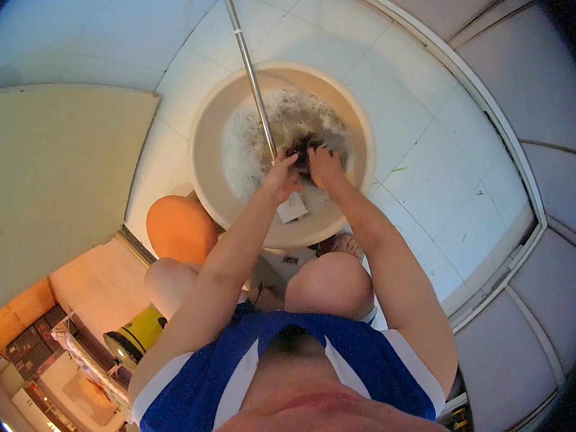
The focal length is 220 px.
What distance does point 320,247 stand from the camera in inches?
29.47

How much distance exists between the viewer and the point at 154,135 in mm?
760

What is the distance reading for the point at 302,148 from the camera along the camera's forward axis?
635mm

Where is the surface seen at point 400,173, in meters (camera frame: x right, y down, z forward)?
(0.369, -0.136, 0.642)

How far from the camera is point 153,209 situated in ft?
2.193

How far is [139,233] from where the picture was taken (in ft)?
3.233

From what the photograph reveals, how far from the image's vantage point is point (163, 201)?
65.7cm

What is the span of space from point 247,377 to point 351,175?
556mm

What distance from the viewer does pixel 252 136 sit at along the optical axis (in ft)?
2.101

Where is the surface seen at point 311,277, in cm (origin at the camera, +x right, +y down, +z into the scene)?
(3.8, 9.9, 34.7)

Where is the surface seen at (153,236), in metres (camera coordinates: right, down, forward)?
(-0.472, 0.074, 0.675)

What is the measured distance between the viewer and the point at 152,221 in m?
0.671

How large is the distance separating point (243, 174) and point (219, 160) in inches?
4.22

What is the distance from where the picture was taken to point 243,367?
0.193 metres

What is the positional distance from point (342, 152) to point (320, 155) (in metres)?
0.068
